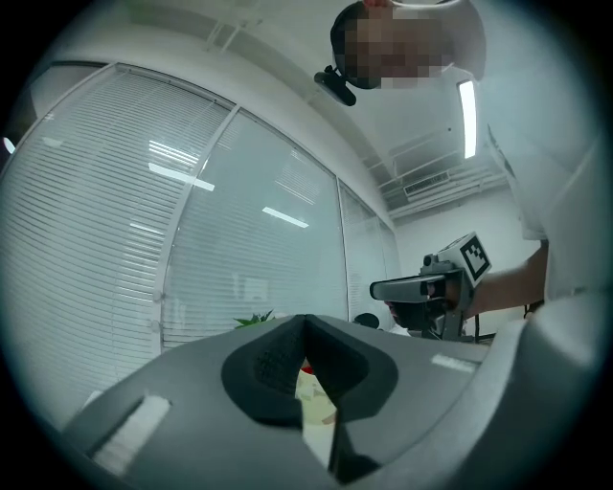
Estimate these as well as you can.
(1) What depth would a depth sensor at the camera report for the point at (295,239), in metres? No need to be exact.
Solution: The point at (295,239) sits about 0.82 metres away.
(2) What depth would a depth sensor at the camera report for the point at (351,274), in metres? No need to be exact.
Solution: The point at (351,274) sits about 1.14 metres away.
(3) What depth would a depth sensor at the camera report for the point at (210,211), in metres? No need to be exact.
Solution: The point at (210,211) sits about 0.52 metres away.
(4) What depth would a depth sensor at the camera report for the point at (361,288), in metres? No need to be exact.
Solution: The point at (361,288) sits about 1.22 metres away.
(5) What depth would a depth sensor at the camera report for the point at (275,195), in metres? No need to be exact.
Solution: The point at (275,195) sits about 0.79 metres away.
